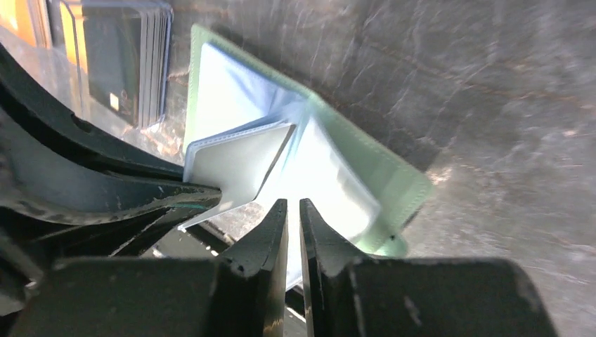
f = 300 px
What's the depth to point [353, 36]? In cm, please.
14.8 cm.
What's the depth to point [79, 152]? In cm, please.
10.1 cm.
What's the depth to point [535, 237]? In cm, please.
14.6 cm.
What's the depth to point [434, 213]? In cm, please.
16.7 cm.
